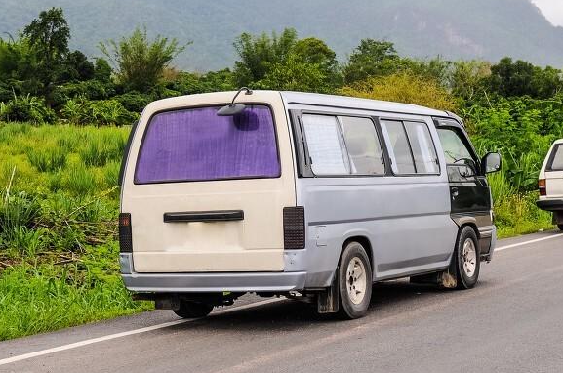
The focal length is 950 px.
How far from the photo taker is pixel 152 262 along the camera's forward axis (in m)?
8.55

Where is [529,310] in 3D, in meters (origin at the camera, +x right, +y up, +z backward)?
(2.35, -1.18, -8.98)

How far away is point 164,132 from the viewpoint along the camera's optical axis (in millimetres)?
8763

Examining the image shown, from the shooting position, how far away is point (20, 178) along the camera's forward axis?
67.5 ft

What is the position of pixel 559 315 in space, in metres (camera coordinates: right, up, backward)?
(2.52, -1.17, -8.61)

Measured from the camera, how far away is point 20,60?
59.2 metres

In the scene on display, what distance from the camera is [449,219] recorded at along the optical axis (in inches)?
419

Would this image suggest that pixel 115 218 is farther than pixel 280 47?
No

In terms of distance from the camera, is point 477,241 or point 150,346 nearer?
point 150,346

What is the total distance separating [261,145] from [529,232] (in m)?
12.4

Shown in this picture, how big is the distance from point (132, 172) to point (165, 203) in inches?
20.0

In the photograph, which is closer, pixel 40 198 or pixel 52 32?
pixel 40 198

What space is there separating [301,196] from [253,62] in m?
67.5

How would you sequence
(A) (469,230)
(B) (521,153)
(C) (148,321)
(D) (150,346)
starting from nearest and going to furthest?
(D) (150,346) < (C) (148,321) < (A) (469,230) < (B) (521,153)

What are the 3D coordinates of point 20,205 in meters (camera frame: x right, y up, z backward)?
(-3.67, -0.27, -13.36)

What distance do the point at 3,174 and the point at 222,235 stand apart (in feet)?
42.8

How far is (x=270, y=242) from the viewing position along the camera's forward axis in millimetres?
8104

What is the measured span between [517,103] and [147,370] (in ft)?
78.7

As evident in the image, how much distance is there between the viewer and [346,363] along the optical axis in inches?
265

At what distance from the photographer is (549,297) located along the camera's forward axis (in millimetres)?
9838

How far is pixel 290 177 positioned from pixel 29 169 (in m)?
14.7

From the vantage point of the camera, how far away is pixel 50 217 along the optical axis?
45.9ft

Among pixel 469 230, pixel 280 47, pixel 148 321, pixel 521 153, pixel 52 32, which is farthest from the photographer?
pixel 280 47
